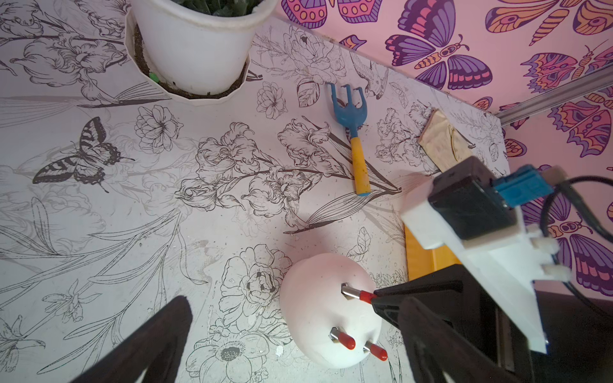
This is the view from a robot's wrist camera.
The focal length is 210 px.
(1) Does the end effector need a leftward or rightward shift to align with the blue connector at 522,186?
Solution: right
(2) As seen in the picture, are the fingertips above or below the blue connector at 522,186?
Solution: below
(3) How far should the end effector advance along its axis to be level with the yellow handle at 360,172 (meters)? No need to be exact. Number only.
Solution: 0.29
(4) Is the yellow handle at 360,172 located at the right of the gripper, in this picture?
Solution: yes
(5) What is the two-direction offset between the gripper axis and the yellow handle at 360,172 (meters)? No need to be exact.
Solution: right 0.12 / down 0.06
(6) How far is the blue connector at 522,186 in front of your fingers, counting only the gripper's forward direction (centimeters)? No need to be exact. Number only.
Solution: 3
